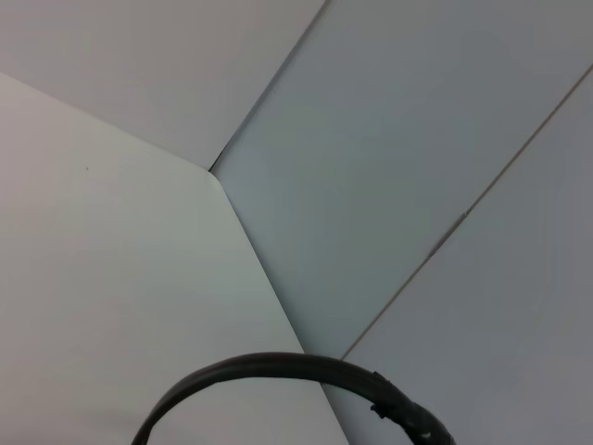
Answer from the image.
Which sits in front relative to the camera, the spot at (362,270) or the spot at (229,125)? the spot at (362,270)
Give the depth of the spot at (367,123) relative to the camera. 596 mm
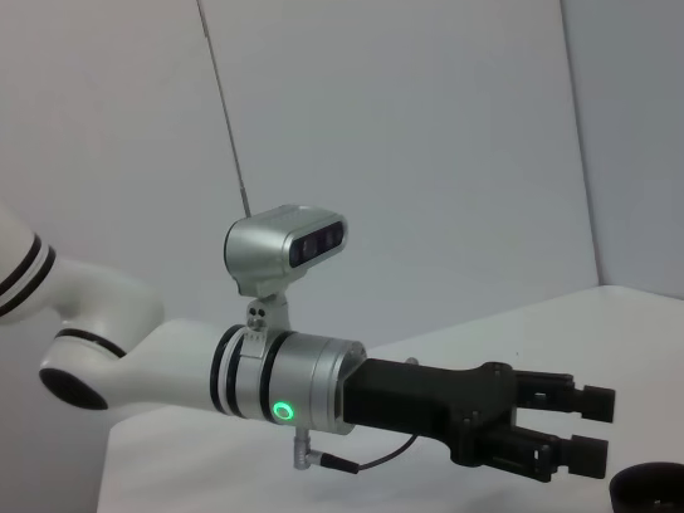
Which sits in front relative to the camera, the spot at (366,229) or the spot at (20,54)? the spot at (20,54)
Give the depth of the spot at (663,76) relative to the camera. 739 mm
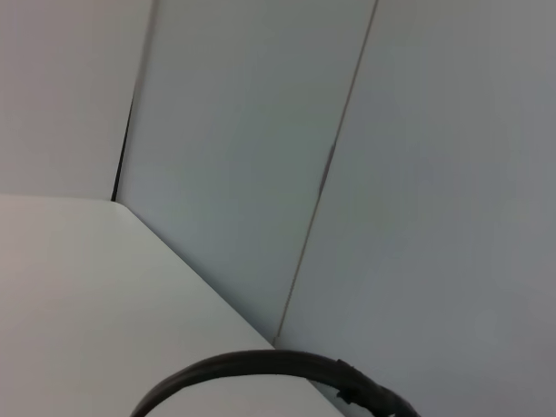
Which sits in front relative to the camera, the spot at (262,56) or the spot at (479,94)? the spot at (479,94)
Give the depth of the spot at (34,352) relative to the camera. 428 mm
